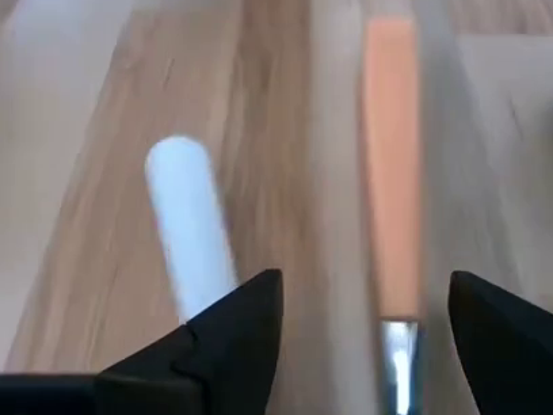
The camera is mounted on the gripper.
point (x=522, y=48) distance to camera (centimetres): 16.8
camera-nearest of point (x=415, y=140) and point (x=3, y=50): point (x=415, y=140)
point (x=247, y=189) distance from lens (centimetres): 13.6
point (x=385, y=231) z-depth (centimetres): 12.1
